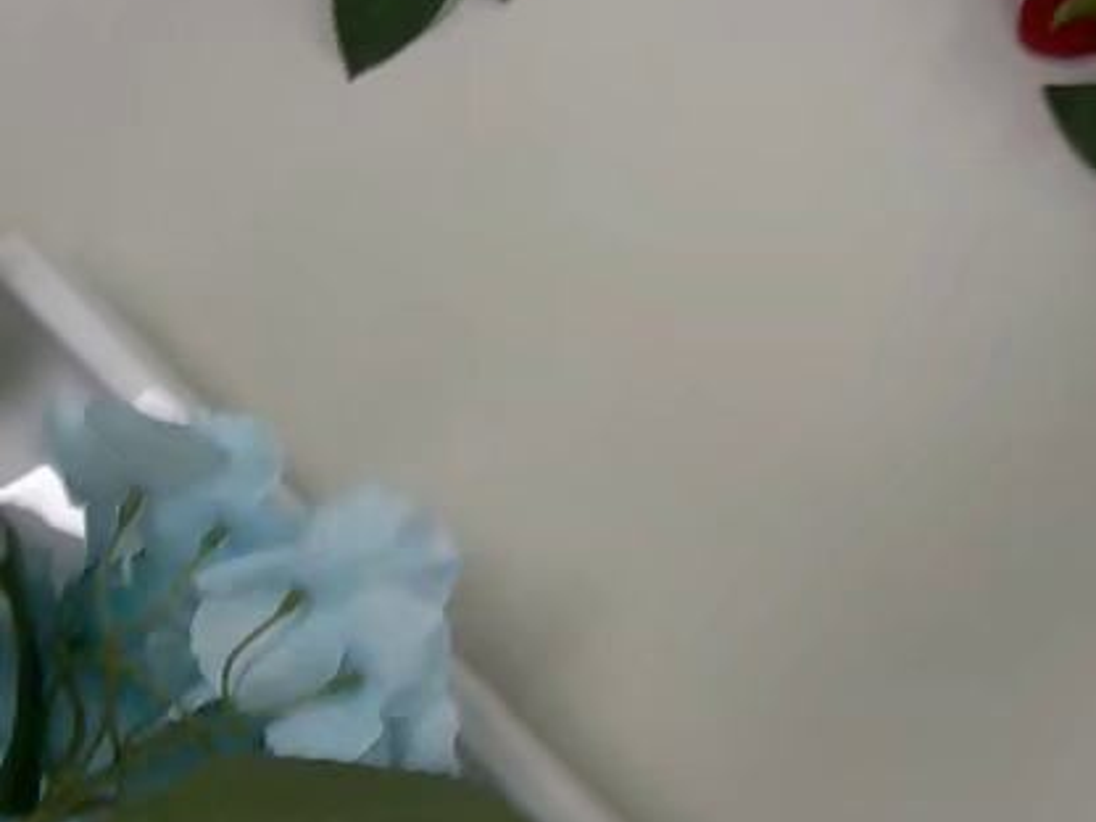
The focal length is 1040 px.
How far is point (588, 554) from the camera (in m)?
0.348
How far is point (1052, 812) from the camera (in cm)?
36.1
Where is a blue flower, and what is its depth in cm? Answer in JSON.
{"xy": [354, 633], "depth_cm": 24.9}
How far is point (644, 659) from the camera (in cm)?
34.6
